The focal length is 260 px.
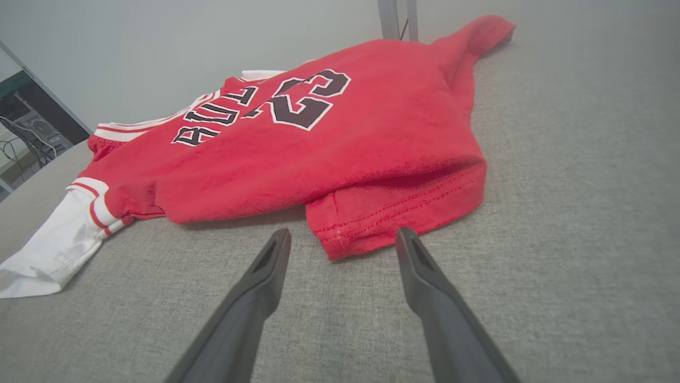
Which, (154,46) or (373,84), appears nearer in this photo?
(373,84)

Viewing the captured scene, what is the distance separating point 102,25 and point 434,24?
0.75 m

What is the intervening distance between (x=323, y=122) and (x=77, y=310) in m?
0.21

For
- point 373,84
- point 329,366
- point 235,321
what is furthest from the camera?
point 373,84

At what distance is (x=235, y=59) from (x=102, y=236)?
0.56m

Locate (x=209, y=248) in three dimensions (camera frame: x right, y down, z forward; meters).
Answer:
(-0.081, 0.023, 0.162)

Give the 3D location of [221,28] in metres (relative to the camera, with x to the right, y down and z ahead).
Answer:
(-0.260, -0.402, 0.566)

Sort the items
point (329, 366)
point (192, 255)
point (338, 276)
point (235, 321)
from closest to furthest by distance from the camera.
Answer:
point (235, 321) → point (329, 366) → point (338, 276) → point (192, 255)

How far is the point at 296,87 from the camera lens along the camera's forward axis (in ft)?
0.76

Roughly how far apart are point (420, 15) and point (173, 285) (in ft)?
2.01

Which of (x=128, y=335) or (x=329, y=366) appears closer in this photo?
(x=329, y=366)

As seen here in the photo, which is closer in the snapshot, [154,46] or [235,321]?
[235,321]

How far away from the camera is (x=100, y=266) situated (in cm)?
18.4

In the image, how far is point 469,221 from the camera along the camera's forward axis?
0.12m

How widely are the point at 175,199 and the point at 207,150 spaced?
0.148 feet

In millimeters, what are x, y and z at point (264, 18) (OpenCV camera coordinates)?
(-158, -404, 540)

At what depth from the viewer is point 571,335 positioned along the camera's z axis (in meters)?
0.08

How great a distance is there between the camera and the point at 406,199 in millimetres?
122

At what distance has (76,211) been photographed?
0.20 m

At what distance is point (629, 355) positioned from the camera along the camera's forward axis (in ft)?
0.25

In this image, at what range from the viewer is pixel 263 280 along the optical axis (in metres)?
0.08

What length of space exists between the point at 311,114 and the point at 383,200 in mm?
110

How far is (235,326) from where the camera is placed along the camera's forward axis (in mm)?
64
